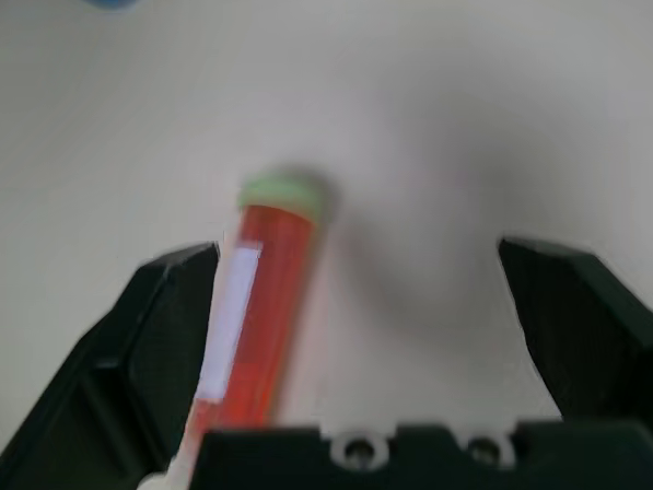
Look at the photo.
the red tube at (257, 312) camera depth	167 mm
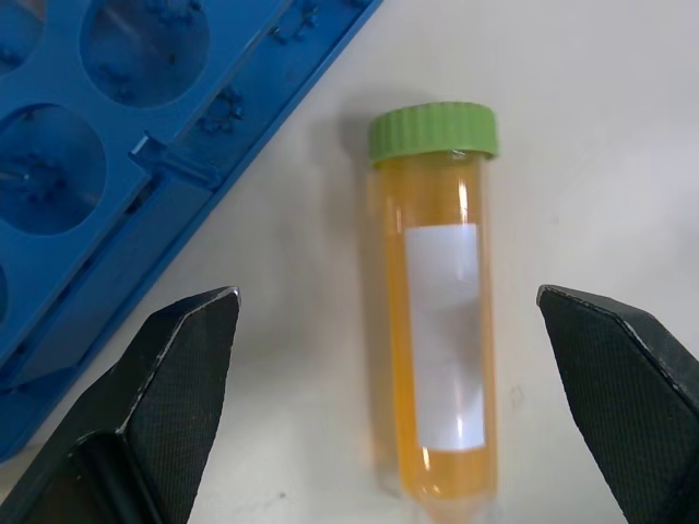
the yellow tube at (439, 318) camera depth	114 mm
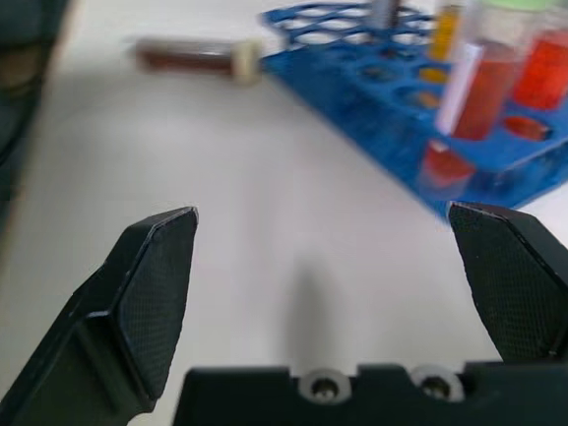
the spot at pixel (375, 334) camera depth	163 mm
